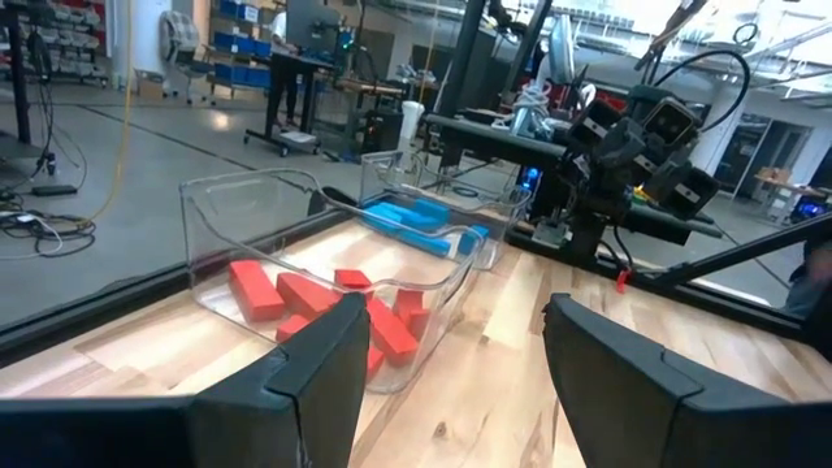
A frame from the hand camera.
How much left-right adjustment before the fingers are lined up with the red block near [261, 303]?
154 mm left
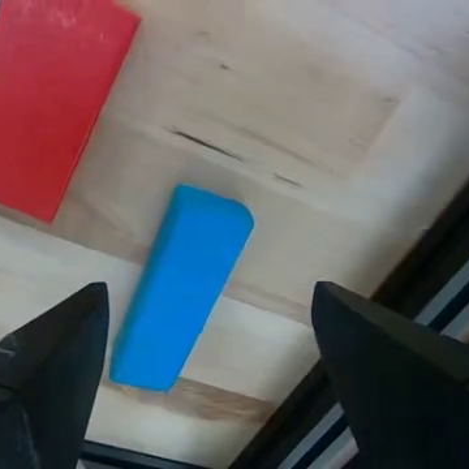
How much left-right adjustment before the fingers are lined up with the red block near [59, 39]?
38 mm left
